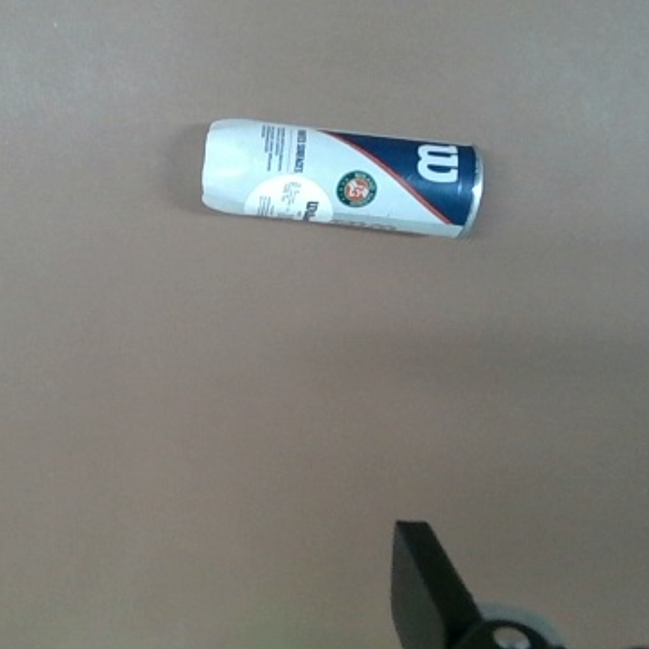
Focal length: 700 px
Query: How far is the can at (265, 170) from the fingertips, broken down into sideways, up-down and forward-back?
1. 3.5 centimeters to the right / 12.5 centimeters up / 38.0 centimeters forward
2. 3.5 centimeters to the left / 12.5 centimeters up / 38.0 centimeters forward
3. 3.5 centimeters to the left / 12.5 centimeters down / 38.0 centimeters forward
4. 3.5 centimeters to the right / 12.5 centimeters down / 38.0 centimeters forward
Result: 1
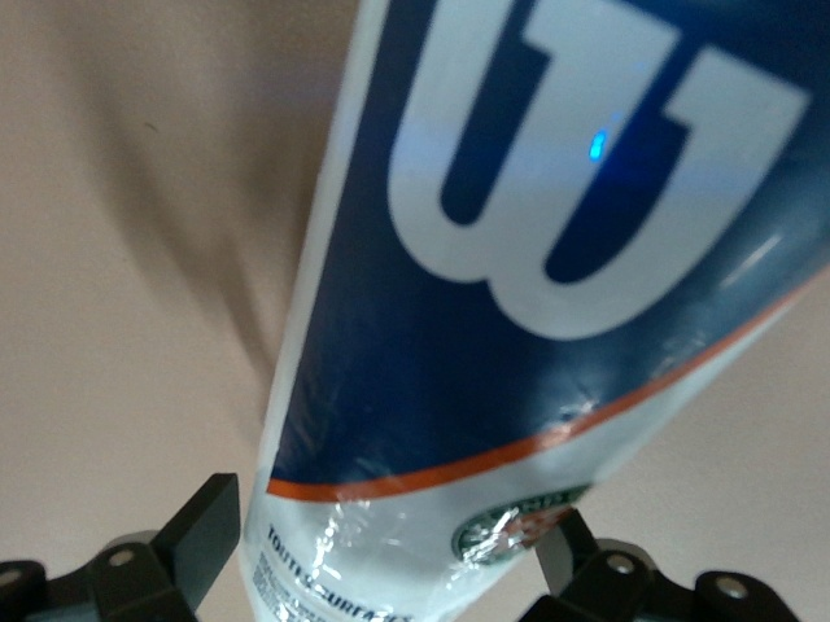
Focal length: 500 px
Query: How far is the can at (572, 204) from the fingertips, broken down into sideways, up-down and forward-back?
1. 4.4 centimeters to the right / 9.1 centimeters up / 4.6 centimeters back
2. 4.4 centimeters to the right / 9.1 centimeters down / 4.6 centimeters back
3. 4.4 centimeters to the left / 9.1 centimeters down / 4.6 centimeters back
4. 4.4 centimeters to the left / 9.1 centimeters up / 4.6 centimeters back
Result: 1
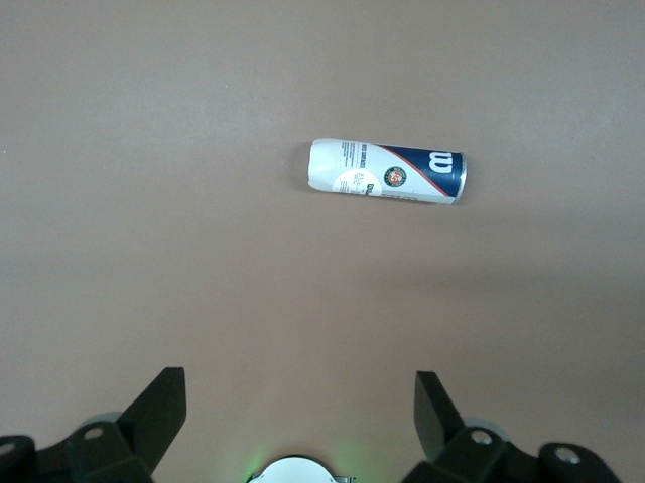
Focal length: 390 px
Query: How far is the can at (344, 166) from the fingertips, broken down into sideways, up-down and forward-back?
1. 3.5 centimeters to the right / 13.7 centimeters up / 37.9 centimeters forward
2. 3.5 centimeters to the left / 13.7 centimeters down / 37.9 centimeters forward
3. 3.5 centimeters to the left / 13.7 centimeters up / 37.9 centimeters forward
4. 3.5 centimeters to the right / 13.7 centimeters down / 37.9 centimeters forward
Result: 1
